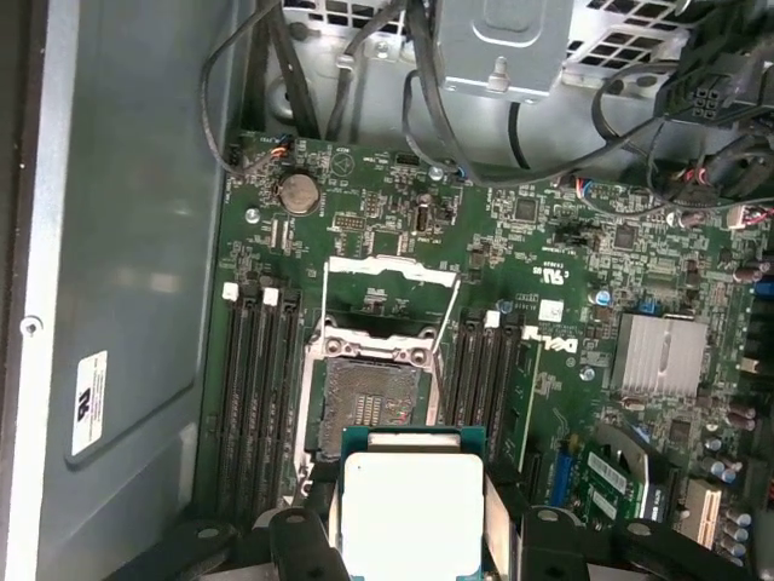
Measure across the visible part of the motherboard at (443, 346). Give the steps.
True size: about 30.5 cm
Endpoints: (209, 326), (739, 373)
Size in pixels = sqrt((739 - 209)^2 + (373 - 326)^2) = 532 px
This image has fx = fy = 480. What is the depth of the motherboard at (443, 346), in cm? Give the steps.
Depth = focal length * true size / size in pixels = 480 * 30.5 / 532 = 27.5 cm
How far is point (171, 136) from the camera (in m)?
0.19
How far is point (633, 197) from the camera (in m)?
0.27
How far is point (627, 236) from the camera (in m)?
0.27
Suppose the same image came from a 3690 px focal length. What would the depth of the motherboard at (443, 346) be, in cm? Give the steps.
Depth = focal length * true size / size in pixels = 3690 * 30.5 / 532 = 211.6 cm
